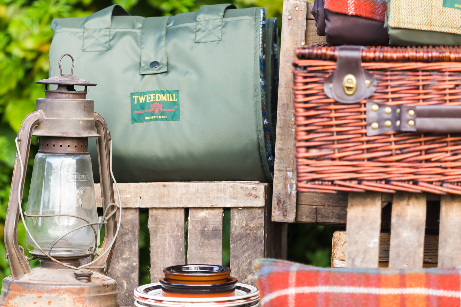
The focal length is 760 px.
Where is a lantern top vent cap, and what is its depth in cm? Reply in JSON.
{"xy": [66, 77], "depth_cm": 123.1}
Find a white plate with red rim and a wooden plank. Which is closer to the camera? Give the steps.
White plate with red rim: at (157, 295), depth ≈ 115.1 cm
Wooden plank: at (190, 195), depth ≈ 137.6 cm
Comparison: 115.1 < 137.6
Closer: white plate with red rim
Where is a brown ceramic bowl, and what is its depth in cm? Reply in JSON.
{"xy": [198, 289], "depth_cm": 113.3}
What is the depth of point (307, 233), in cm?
177.0
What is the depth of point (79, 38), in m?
1.401
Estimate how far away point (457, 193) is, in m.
1.038
